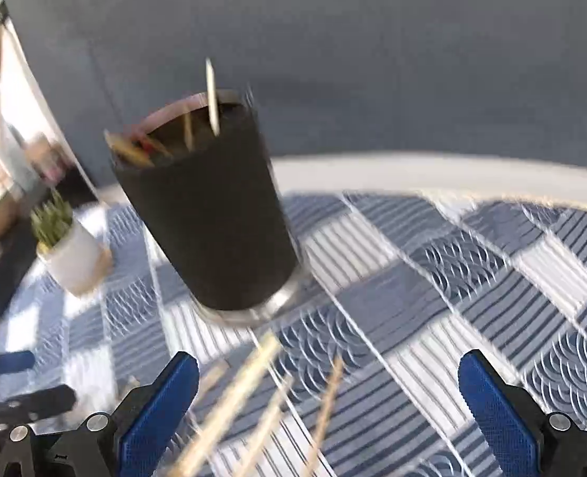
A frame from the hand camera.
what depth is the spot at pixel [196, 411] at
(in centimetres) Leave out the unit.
22.0

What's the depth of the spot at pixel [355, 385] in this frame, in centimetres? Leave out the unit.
21.0

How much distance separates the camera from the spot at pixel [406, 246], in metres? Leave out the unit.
0.287

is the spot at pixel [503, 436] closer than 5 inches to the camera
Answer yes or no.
yes

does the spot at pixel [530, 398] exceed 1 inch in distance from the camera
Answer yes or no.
yes

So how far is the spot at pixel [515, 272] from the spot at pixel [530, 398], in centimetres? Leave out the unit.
21.4

